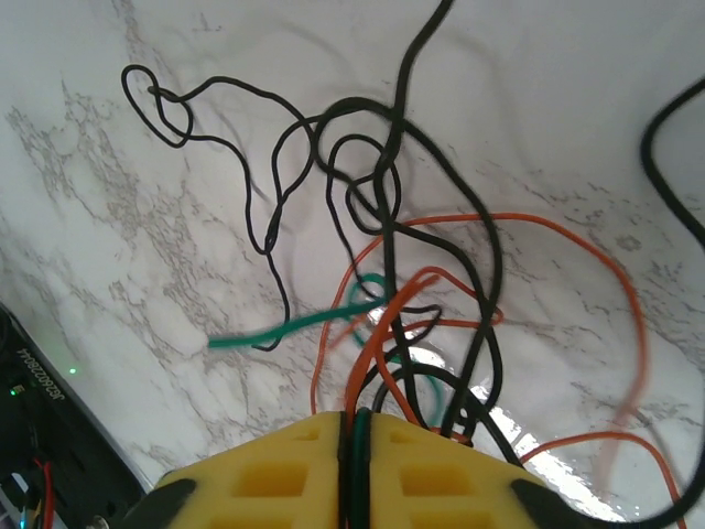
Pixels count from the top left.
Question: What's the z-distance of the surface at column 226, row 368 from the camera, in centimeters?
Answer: 19.4 centimeters

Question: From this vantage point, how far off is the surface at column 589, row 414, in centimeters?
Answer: 12.8 centimeters

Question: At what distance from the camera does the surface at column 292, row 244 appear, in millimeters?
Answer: 166 millimeters

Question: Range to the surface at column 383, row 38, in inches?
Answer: 5.4 inches

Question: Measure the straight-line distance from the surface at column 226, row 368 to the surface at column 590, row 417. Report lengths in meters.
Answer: 0.143 meters

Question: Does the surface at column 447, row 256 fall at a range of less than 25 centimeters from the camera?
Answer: yes

